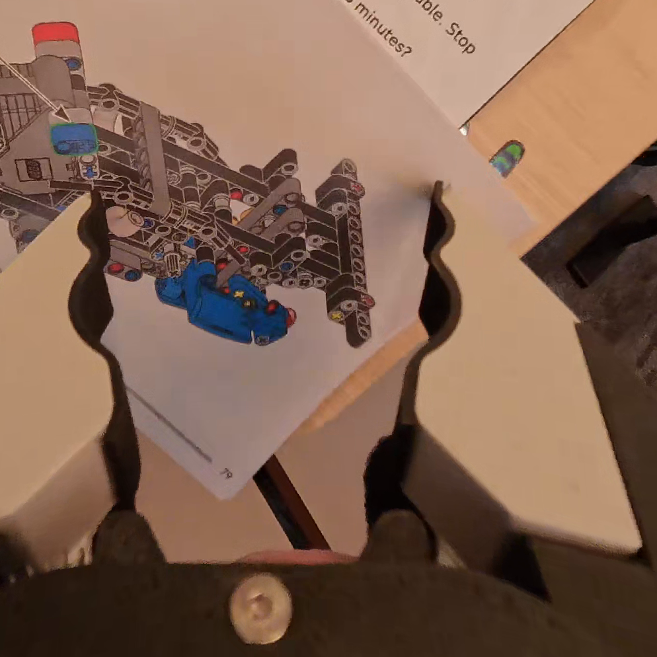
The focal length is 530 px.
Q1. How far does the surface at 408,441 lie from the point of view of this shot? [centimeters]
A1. 8.1 centimeters

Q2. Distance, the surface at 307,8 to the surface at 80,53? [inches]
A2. 2.3 inches

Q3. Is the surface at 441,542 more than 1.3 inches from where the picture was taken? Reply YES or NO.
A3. YES

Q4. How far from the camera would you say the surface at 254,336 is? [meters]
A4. 0.159 meters

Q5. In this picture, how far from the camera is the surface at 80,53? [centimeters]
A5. 11.9 centimeters

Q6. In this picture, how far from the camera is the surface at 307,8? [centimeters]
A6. 12.3 centimeters

